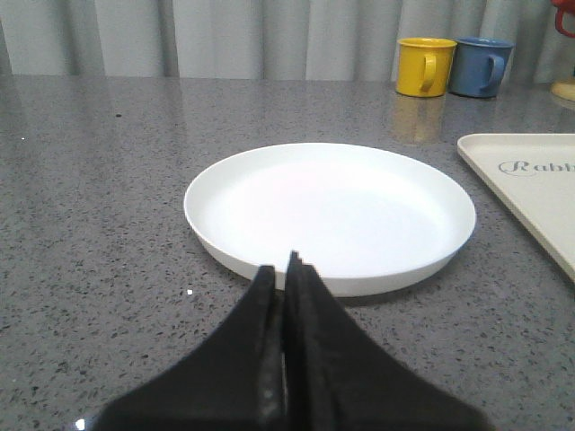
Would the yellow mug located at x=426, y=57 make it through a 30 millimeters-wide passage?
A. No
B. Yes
A
